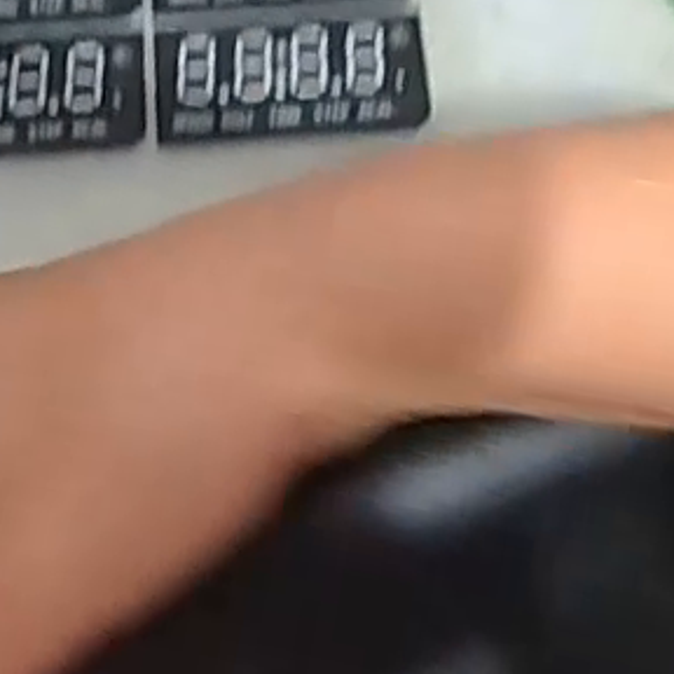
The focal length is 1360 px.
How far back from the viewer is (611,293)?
19.5cm

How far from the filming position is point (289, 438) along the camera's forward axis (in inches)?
7.96

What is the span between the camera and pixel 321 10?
47.3 cm

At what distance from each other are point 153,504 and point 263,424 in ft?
0.066

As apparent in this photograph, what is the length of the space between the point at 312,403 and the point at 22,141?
28.3 centimetres

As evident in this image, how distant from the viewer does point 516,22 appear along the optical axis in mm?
473

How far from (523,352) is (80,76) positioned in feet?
0.991

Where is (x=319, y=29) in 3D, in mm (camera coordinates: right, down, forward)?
(-6, -106, 469)

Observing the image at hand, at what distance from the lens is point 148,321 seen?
0.201 m

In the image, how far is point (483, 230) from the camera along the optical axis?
193 millimetres

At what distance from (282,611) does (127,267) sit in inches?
6.60

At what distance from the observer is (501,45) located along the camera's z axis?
469 millimetres

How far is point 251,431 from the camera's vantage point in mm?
199

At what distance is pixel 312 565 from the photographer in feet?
1.169

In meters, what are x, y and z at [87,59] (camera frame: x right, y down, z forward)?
(-0.086, -0.095, 0.465)

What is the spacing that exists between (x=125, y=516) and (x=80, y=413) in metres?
0.017

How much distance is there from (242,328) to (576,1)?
0.318 metres

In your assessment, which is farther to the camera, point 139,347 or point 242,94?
point 242,94

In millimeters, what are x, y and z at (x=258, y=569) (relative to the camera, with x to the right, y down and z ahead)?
(-21, 61, 355)
